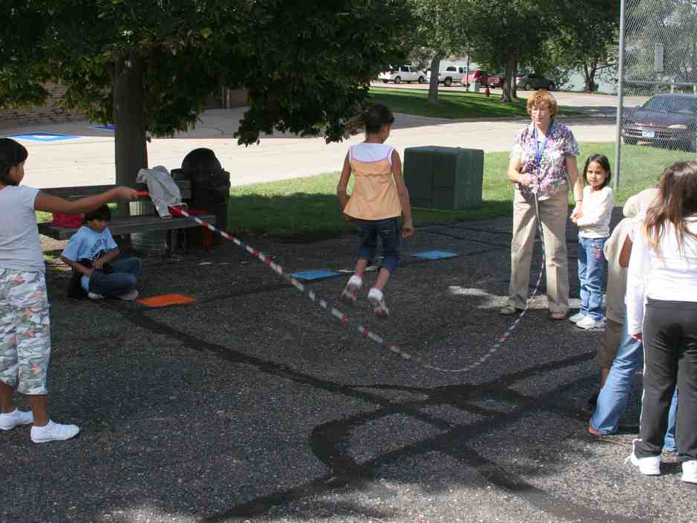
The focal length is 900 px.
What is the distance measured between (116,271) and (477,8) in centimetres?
3324

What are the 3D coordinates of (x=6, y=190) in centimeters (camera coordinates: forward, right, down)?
(484, -184, -38)

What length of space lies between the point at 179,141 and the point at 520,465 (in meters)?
21.1

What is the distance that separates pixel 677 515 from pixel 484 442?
1.14 metres

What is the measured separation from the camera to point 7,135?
84.9ft

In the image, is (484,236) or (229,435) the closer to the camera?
(229,435)

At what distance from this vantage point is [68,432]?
5.02 m

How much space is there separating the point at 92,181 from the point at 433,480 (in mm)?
13290

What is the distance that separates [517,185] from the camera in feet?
24.8

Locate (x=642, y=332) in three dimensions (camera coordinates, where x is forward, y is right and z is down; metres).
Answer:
(4.65, 1.52, 0.37)

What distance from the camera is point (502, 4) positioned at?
39057mm

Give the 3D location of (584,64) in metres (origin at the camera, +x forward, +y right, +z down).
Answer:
(55.24, 14.53, -12.10)

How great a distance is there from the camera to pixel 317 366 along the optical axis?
21.0 feet

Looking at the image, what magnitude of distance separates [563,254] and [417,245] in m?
3.57

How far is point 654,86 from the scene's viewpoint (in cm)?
1546

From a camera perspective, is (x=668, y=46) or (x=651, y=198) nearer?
(x=651, y=198)

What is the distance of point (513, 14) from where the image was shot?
39369 mm

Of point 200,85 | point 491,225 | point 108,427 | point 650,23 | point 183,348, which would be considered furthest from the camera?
point 650,23

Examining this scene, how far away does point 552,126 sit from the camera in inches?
294

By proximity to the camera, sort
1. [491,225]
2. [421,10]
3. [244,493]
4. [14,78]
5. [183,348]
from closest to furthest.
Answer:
1. [244,493]
2. [183,348]
3. [14,78]
4. [491,225]
5. [421,10]

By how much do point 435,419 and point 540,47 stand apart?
40.9m

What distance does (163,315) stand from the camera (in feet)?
24.9
